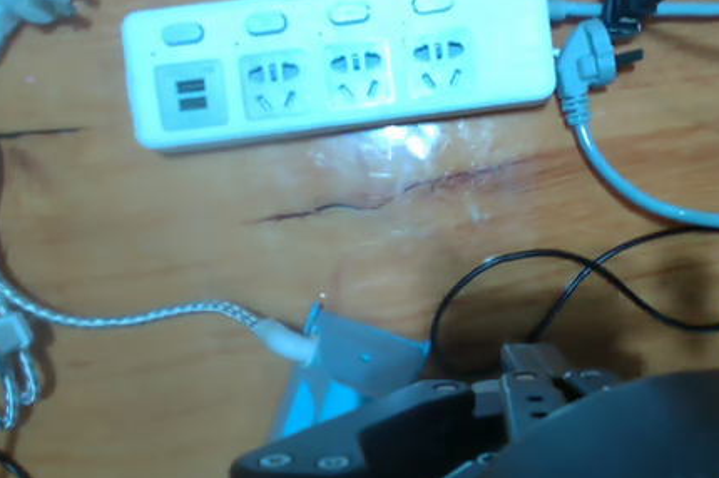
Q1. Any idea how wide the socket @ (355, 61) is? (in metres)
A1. 0.032 metres

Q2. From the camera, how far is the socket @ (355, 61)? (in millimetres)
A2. 379 millimetres

